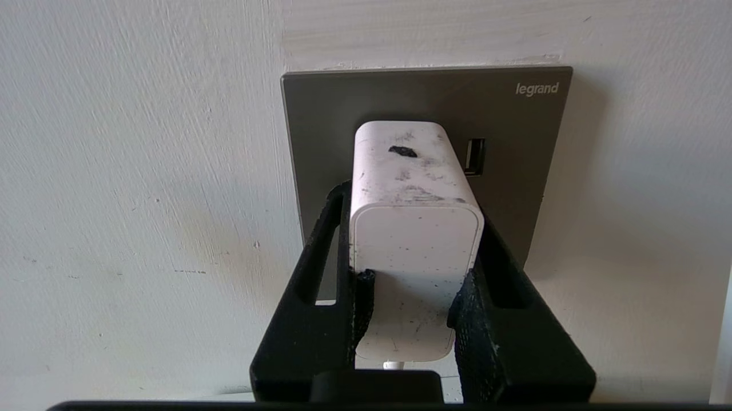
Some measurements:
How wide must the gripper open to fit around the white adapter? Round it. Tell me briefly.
3 centimetres, roughly.
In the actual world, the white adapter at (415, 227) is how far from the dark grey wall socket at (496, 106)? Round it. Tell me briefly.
They're about 6 centimetres apart.
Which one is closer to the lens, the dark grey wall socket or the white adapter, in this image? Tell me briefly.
The closer one is the white adapter.
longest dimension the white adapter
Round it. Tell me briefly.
It comes to about 8 centimetres.
